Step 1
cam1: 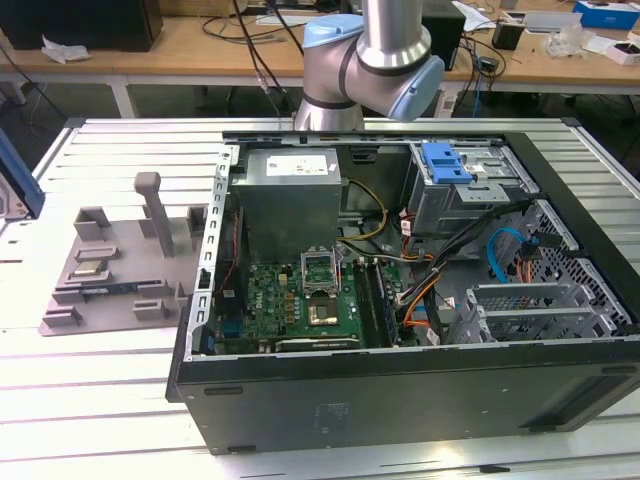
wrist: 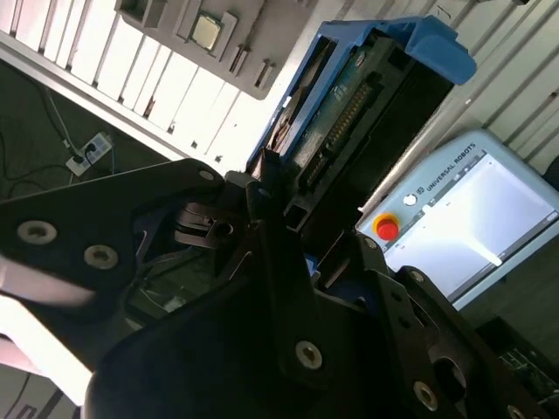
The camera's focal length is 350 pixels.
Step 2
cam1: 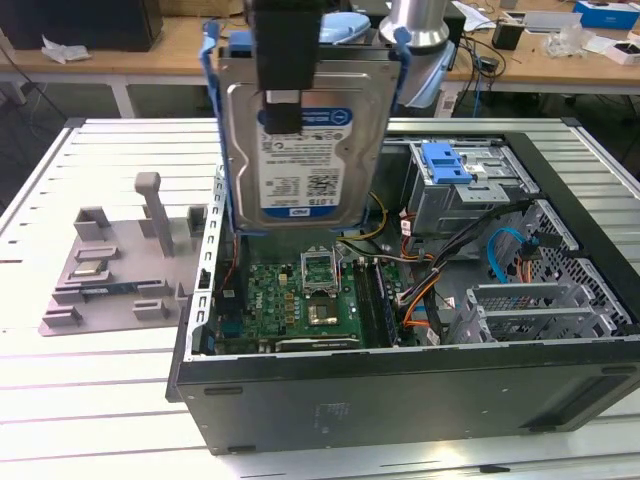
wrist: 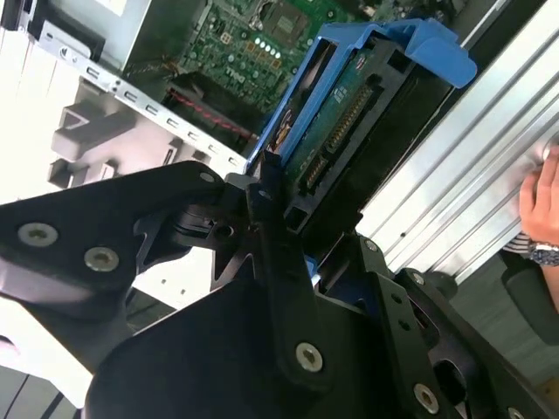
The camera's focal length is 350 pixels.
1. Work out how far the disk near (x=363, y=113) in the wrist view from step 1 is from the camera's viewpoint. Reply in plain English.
From the lens, the disk near (x=363, y=113) in the wrist view from step 1 is about 11.5 cm away.
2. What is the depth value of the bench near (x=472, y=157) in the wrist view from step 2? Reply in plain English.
The bench near (x=472, y=157) in the wrist view from step 2 lies at roughly 48.4 cm from the camera.
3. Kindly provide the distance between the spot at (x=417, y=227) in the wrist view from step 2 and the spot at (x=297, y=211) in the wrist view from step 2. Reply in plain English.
The real-world distance between the spot at (x=417, y=227) in the wrist view from step 2 and the spot at (x=297, y=211) in the wrist view from step 2 is approximately 46.7 cm.
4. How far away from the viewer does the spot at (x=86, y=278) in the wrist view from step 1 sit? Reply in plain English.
The image puts the spot at (x=86, y=278) in the wrist view from step 1 at a depth of 6.3 cm.
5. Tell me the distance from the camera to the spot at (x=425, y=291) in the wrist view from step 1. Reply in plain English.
The depth of the spot at (x=425, y=291) in the wrist view from step 1 is 11.2 cm.
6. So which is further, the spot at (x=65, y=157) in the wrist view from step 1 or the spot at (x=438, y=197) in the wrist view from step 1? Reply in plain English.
Checking the spot at (x=65, y=157) in the wrist view from step 1 against the spot at (x=438, y=197) in the wrist view from step 1, the farther from the camera turns out to be the spot at (x=65, y=157) in the wrist view from step 1.
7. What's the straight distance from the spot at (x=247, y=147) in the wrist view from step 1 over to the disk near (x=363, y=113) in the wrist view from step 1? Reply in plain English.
The distance separating the spot at (x=247, y=147) in the wrist view from step 1 and the disk near (x=363, y=113) in the wrist view from step 1 is roughly 40.2 cm.
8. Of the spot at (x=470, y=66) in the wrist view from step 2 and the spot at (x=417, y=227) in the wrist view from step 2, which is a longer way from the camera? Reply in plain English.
Measured from the camera, the farther of the spot at (x=470, y=66) in the wrist view from step 2 and the spot at (x=417, y=227) in the wrist view from step 2 is the spot at (x=417, y=227) in the wrist view from step 2.
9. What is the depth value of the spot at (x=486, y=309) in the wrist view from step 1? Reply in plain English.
The spot at (x=486, y=309) in the wrist view from step 1 sits 162.4 cm from the camera.
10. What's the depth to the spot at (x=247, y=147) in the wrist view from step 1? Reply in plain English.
Relative to the camera, the spot at (x=247, y=147) in the wrist view from step 1 sits at a depth of 50.6 cm.
